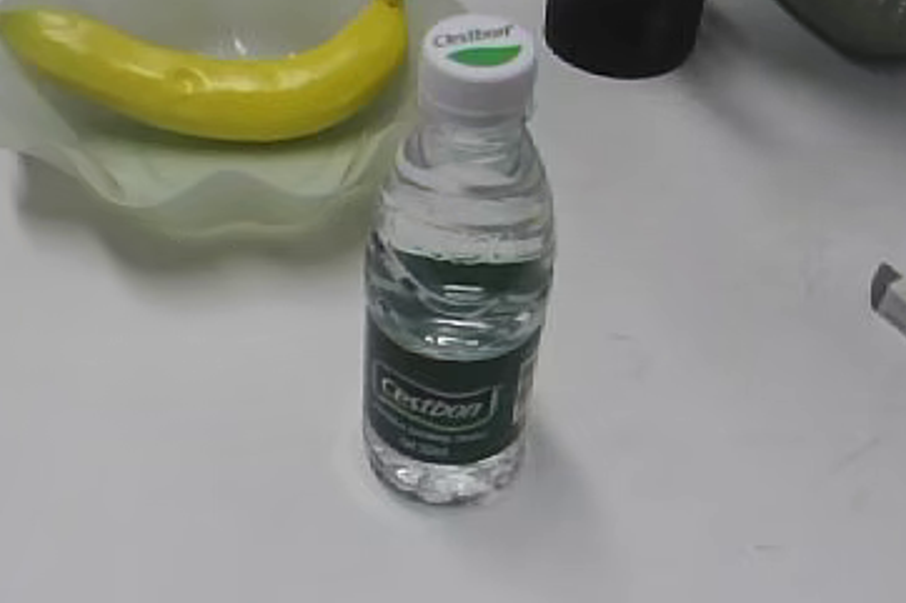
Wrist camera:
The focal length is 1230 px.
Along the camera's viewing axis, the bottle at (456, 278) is 35.5 centimeters out.
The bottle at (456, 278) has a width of 5.6 centimeters.
